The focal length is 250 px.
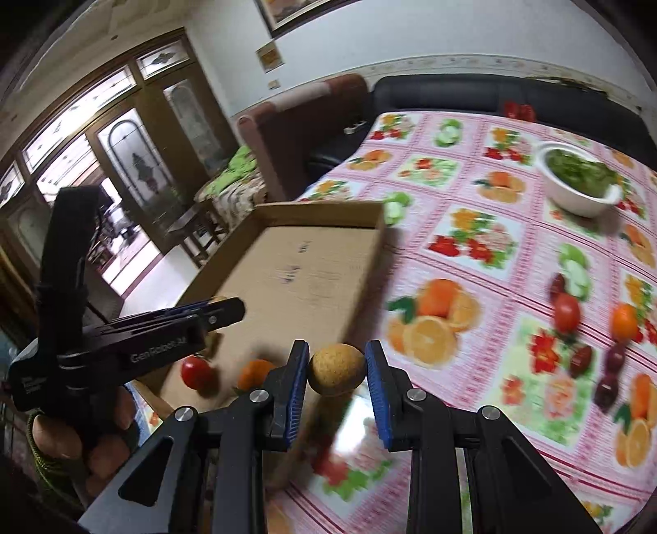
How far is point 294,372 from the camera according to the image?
0.298 feet

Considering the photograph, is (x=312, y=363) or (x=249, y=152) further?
(x=249, y=152)

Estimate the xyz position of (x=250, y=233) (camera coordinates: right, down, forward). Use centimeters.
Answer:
(-12.6, -7.2, 35.5)

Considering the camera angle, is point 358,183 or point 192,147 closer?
point 358,183

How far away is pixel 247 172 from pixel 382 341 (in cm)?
218.4

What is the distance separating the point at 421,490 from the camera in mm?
41

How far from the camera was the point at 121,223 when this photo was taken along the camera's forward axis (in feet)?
10.435

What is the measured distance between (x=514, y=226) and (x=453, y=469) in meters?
0.286

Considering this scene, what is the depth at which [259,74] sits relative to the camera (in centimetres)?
182.2

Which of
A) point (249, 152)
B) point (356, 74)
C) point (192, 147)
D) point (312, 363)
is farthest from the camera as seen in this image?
point (192, 147)

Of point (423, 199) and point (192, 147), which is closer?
point (423, 199)

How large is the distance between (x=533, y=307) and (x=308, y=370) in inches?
7.95

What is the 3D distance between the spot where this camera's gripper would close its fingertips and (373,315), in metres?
0.104

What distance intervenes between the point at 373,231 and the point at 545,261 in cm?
20.7

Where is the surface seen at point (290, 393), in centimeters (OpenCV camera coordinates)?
(-1.6, 3.8, 8.0)

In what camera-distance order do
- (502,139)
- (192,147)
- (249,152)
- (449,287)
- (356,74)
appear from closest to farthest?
(449,287), (502,139), (356,74), (249,152), (192,147)

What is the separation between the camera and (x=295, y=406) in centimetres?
7.8

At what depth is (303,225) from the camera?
348 millimetres

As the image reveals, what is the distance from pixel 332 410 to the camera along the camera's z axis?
17.8 cm

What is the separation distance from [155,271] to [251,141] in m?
2.056

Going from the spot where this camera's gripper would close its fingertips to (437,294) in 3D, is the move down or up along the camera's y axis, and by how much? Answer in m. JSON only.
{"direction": "up", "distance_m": 0.026}

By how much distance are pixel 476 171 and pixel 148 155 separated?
307.7 cm

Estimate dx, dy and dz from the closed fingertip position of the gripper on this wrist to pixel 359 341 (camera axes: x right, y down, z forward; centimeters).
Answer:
(1.9, 1.4, 8.4)

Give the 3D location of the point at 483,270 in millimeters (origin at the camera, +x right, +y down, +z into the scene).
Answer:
(146, -12, 219)

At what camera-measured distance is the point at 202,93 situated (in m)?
2.110

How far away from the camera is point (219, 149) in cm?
267.0

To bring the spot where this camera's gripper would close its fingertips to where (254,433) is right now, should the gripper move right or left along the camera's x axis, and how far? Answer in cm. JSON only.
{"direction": "left", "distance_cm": 2.5}
